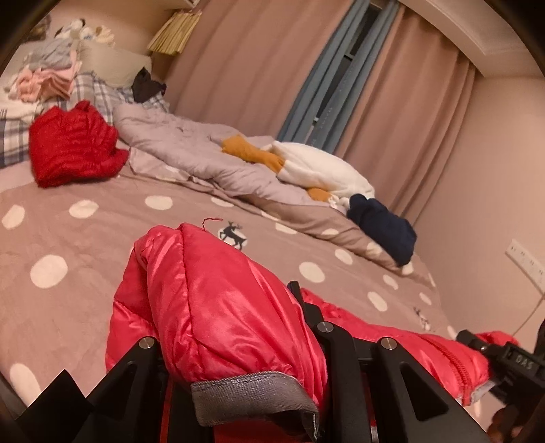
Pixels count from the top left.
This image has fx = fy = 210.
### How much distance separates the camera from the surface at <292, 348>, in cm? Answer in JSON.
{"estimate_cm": 6.1}

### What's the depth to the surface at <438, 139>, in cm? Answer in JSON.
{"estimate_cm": 107.9}

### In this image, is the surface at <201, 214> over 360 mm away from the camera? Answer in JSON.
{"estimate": true}

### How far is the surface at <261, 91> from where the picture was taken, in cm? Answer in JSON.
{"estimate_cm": 116.6}

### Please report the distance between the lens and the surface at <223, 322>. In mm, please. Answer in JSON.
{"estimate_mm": 61}

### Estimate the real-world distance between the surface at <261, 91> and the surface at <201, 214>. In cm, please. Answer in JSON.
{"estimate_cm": 113.7}

